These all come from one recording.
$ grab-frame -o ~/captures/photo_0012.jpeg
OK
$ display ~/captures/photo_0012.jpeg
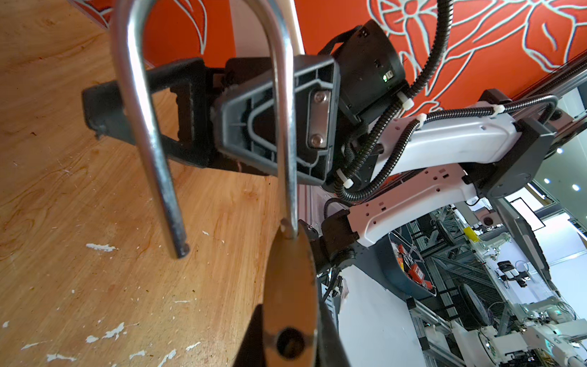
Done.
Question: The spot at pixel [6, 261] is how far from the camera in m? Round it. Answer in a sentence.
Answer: The spot at pixel [6, 261] sits 0.23 m from the camera.

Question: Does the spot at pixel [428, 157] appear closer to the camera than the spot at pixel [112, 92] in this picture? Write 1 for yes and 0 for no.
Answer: 0

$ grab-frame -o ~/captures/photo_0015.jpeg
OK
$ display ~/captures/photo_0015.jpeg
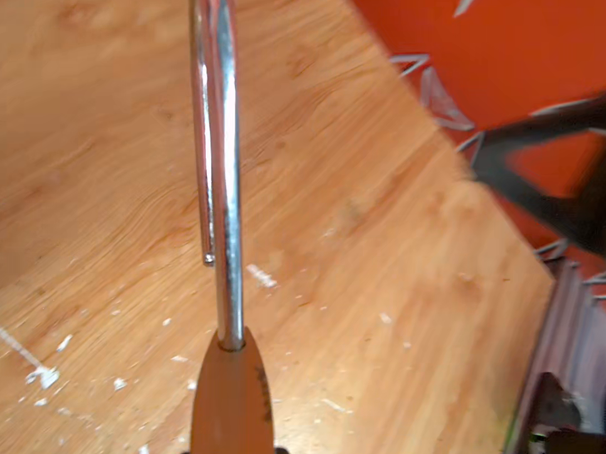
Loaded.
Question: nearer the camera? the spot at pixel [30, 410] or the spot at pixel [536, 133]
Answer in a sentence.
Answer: Of the spot at pixel [536, 133] and the spot at pixel [30, 410], the one nearer the lens is the spot at pixel [536, 133].

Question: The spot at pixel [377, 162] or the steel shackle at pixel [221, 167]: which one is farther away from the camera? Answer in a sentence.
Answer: Of the two, the spot at pixel [377, 162] and the steel shackle at pixel [221, 167], the farther is the spot at pixel [377, 162].

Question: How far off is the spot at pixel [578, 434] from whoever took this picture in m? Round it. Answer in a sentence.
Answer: Relative to the camera, the spot at pixel [578, 434] sits at a depth of 0.43 m.

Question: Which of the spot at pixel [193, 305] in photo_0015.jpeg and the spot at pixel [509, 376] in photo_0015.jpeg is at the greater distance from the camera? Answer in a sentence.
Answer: Out of the spot at pixel [193, 305] in photo_0015.jpeg and the spot at pixel [509, 376] in photo_0015.jpeg, the one further from the camera is the spot at pixel [509, 376] in photo_0015.jpeg.

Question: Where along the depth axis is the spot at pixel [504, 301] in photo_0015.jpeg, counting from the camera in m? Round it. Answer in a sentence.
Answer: The distance from the camera to the spot at pixel [504, 301] in photo_0015.jpeg is 0.52 m.

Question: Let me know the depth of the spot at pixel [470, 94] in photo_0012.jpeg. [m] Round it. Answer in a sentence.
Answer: In camera coordinates, the spot at pixel [470, 94] in photo_0012.jpeg has a depth of 0.62 m.

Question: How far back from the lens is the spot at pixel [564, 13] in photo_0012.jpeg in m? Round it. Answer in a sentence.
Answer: The spot at pixel [564, 13] in photo_0012.jpeg lies at roughly 0.51 m from the camera.

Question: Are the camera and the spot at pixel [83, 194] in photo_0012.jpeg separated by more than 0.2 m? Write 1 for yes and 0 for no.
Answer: 1

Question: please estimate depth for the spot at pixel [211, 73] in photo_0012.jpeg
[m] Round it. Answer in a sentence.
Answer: The depth of the spot at pixel [211, 73] in photo_0012.jpeg is 0.17 m.

